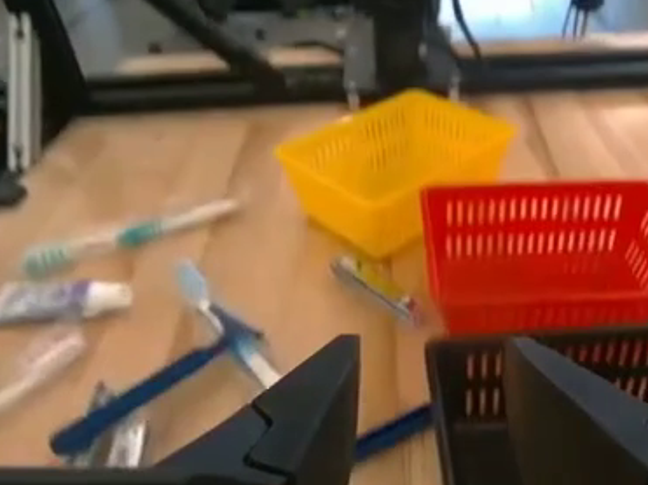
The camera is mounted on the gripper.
If a crop mistakenly cut the white toothpaste tube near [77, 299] out of the photo, which half was removed, right or left?
[A] left [B] right
[A]
The white toothpaste tube should sit in the middle of the final image. Trimming is not allowed, only adding canvas: which side, right or left?
[A] right [B] left
[B]
